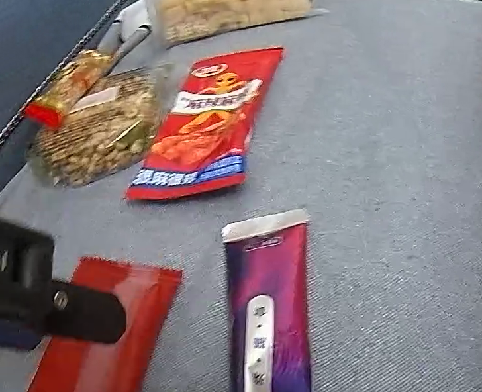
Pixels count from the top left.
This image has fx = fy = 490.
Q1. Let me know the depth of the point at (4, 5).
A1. 11.6 inches

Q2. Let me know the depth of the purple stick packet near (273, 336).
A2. 7.2 inches

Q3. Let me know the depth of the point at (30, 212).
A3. 11.3 inches

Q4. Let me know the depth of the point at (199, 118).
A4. 11.4 inches

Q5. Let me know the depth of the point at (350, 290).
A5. 7.7 inches

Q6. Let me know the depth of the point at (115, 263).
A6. 8.7 inches

